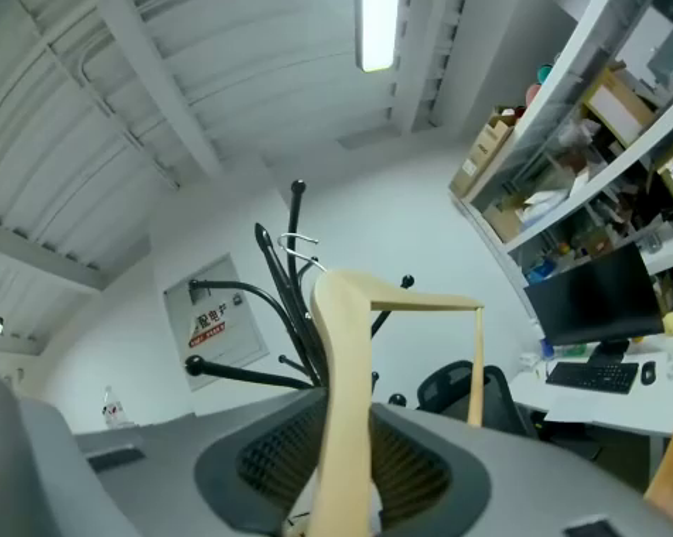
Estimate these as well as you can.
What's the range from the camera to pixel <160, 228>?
The depth is 119.5 centimeters.

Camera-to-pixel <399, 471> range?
Close to 6.5 centimeters.

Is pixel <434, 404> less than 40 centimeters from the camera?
No

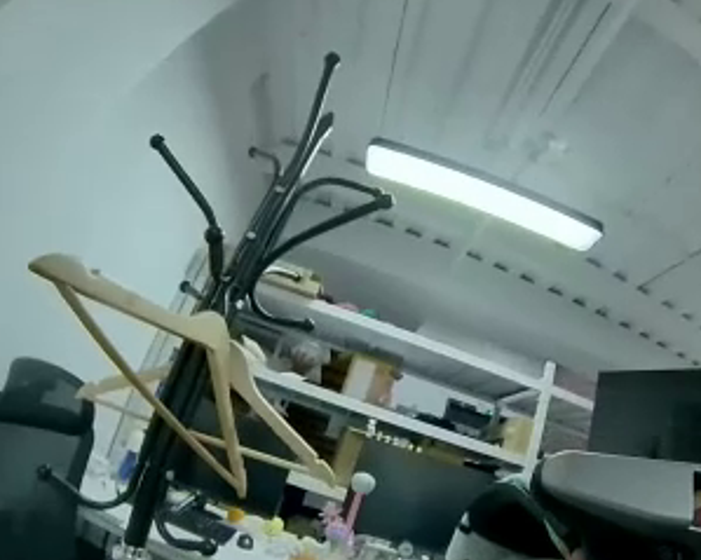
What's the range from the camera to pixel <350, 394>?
The depth is 191.0 centimeters.

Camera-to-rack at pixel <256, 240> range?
Close to 52.5 centimeters.

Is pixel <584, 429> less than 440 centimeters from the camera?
Yes

